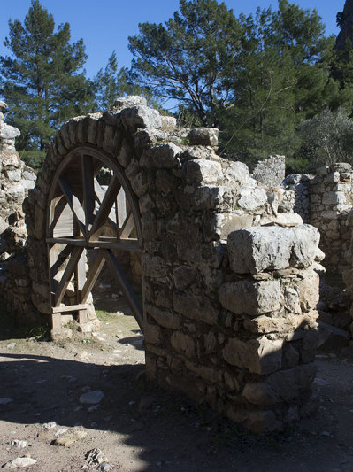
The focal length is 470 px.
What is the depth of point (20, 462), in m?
3.680
